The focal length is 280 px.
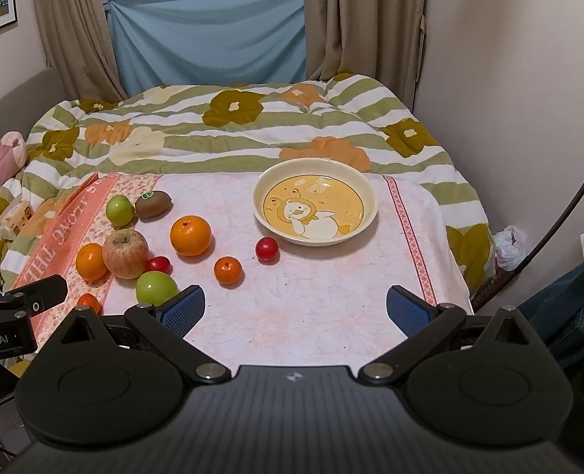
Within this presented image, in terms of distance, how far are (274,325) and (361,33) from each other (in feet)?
4.369

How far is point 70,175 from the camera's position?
2.787 ft

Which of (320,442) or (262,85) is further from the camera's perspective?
(262,85)

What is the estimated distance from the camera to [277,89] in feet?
4.118

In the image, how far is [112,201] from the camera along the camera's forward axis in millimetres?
410

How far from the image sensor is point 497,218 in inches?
33.76

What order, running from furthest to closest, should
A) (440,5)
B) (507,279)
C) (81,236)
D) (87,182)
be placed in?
(440,5) → (507,279) → (87,182) → (81,236)

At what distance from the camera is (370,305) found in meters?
0.345

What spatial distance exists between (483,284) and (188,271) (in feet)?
2.681

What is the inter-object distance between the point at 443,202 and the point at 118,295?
76.3cm

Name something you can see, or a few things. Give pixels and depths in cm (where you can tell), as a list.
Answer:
- duck-printed bowl (369,200): 44.0 cm
- small orange (88,303)
- pink cloth (327,291): 36.0 cm

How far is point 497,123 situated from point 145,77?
181.8 cm

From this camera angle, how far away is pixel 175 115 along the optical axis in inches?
41.41

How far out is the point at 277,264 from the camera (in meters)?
0.389

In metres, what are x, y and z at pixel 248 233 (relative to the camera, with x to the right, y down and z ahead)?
(-0.066, -0.005, 0.425)

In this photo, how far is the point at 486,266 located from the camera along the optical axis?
66.6 centimetres

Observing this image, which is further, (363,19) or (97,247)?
(363,19)

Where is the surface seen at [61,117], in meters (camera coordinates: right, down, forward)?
(-1.133, -0.564, 0.961)
